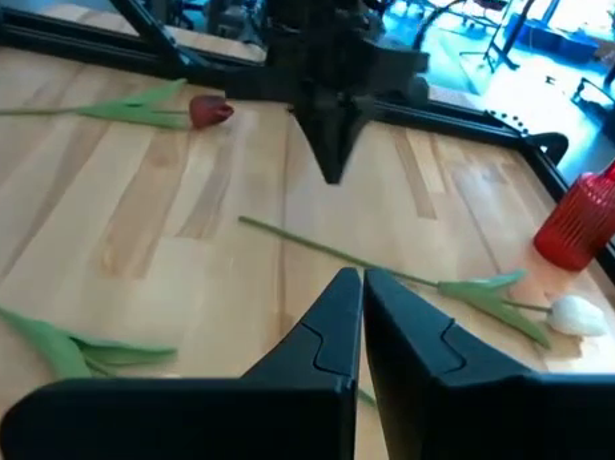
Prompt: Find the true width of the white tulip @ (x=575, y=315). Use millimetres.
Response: 31

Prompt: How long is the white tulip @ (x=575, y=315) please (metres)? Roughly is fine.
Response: 0.04

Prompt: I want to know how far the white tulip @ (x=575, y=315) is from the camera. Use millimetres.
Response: 359

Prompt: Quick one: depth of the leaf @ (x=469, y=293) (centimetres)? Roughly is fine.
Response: 37

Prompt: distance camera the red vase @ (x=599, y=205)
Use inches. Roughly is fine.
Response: 16

